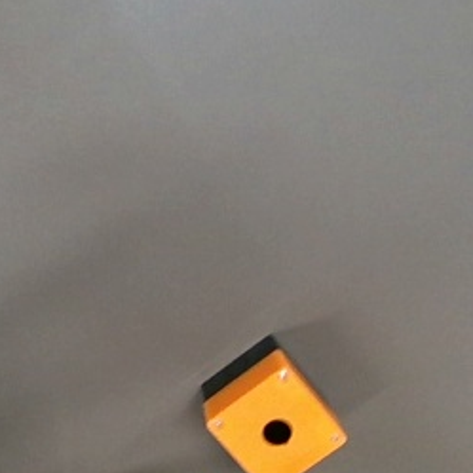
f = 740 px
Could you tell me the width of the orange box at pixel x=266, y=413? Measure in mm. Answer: Around 77 mm
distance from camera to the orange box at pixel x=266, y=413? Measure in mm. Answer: Around 525 mm
